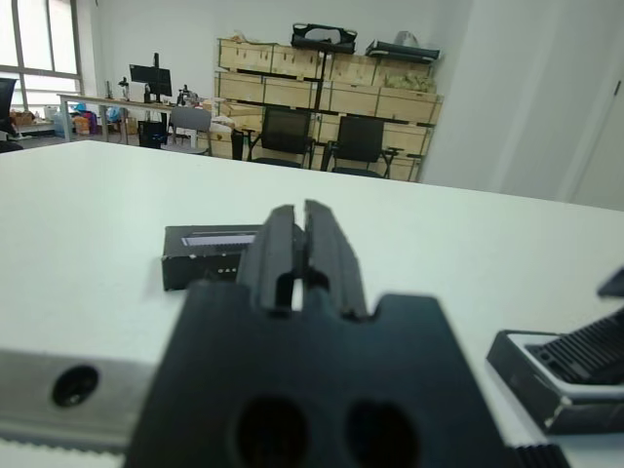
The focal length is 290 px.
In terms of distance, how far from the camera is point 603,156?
1953 mm

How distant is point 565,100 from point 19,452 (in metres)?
2.991

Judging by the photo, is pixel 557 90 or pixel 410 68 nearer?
pixel 557 90

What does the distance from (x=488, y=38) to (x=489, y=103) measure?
0.444 meters

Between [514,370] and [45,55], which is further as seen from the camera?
[45,55]

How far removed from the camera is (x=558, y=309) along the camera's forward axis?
225 mm

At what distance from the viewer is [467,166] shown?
227.8 centimetres

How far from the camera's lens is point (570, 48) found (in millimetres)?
1919

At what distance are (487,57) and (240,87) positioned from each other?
75.80 inches

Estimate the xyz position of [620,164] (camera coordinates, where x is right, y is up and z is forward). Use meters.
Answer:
(2.164, 0.473, 1.824)

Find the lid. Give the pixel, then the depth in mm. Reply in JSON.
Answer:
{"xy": [210, 255], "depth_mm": 187}

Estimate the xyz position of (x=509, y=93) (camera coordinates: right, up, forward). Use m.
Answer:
(1.567, 1.040, 2.079)

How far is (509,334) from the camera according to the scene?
0.151 metres

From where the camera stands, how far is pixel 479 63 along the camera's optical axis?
207.0cm

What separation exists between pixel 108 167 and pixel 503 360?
1.779ft

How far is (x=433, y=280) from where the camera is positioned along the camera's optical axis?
0.808 feet

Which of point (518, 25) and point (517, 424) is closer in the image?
point (517, 424)

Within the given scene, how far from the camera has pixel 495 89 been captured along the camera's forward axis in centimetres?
209.2
